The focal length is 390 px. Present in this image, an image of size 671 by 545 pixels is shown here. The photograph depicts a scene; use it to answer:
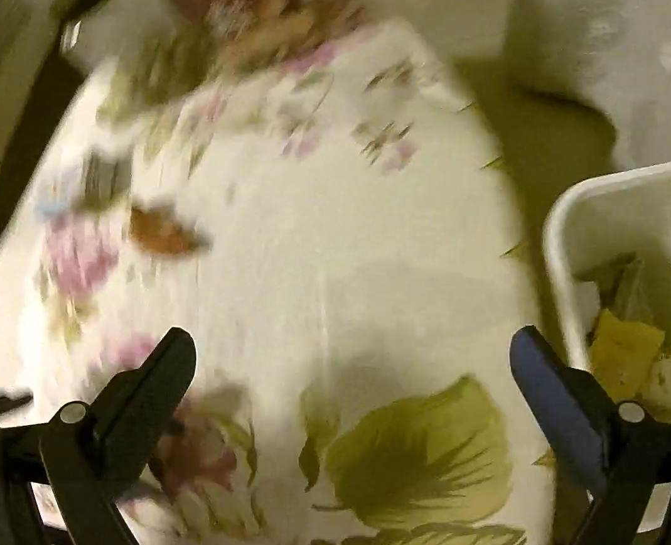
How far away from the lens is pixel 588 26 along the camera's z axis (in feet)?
1.047

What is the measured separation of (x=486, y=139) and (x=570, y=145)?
32.7cm

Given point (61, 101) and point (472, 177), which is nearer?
point (472, 177)

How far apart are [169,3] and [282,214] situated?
0.237m

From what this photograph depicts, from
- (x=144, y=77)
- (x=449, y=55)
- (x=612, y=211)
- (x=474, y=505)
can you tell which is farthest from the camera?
(x=449, y=55)

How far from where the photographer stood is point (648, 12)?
0.770 feet

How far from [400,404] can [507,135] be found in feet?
1.466

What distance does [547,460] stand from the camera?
0.171 metres

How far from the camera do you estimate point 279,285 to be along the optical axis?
24.6 cm

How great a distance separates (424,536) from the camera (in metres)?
0.176

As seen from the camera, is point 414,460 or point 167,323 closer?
point 414,460

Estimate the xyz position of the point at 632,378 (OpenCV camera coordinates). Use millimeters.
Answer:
(293, 119, 294)

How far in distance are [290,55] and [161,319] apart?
9.65 inches

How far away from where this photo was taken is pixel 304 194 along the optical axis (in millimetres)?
259

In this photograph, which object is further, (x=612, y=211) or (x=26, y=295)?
(x=26, y=295)

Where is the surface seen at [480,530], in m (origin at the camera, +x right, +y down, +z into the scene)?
(0.076, 0.146, 0.169)

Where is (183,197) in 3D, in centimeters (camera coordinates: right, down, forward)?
(-12.4, -5.8, 29.4)

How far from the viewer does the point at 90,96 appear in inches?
15.83

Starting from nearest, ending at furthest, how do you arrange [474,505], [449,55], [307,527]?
[474,505] → [307,527] → [449,55]

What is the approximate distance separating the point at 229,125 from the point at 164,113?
0.311 feet

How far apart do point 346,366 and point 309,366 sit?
23 millimetres

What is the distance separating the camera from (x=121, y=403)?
78mm

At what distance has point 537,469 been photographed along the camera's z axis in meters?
0.171
